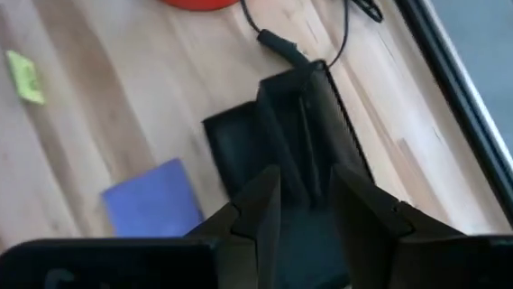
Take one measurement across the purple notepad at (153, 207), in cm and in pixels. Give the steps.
Real size ≈ 7.8 cm
Endpoints: (113, 225), (192, 191)
Apparent size = √((192 - 113)² + (225 - 191)²) = 86 px
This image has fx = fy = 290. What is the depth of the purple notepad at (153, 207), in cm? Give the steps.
Depth = focal length × real size / apparent size = 290 × 7.8 / 86 = 26.3 cm
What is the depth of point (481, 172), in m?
0.337
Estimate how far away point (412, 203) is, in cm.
31.9
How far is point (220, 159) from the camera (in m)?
0.292
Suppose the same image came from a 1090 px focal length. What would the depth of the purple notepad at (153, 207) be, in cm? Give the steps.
Depth = focal length × real size / apparent size = 1090 × 7.8 / 86 = 98.9 cm
